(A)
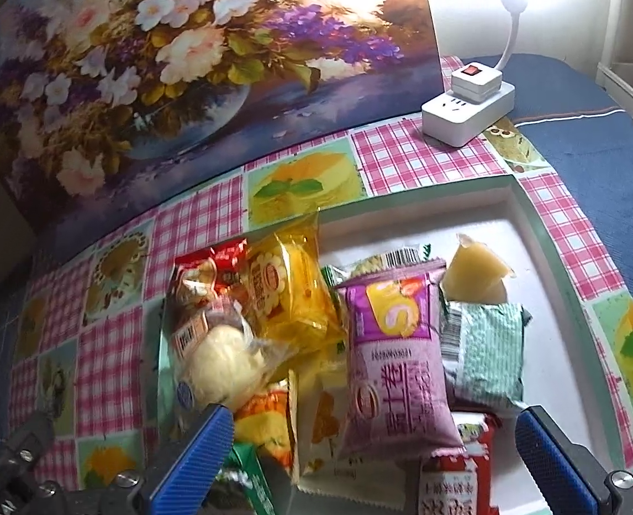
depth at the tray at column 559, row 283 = 7.1 inches
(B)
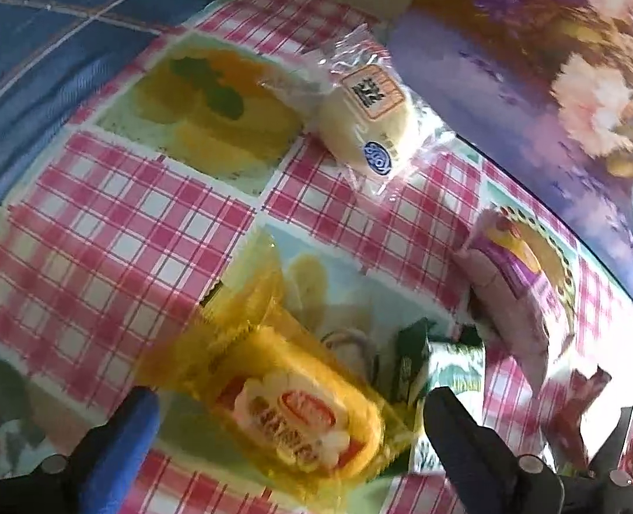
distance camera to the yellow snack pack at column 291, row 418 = 4.2 inches
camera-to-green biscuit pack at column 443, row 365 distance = 5.9 inches
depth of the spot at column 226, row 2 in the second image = 9.9 inches
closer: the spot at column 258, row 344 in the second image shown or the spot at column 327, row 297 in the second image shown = The spot at column 258, row 344 in the second image shown
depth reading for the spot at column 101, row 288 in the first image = 14.2 inches
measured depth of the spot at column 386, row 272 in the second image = 7.5 inches
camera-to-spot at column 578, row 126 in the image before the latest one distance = 10.8 inches
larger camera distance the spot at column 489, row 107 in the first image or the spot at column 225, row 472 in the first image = The spot at column 489, row 107 in the first image
